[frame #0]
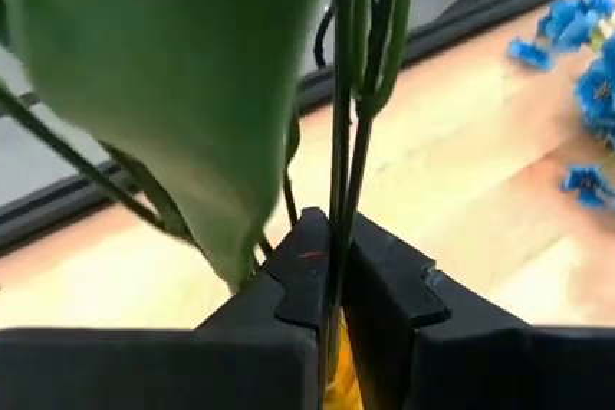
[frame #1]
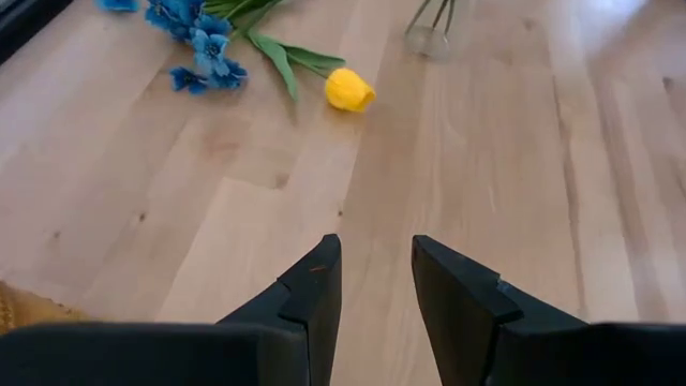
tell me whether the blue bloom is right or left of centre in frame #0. Right.
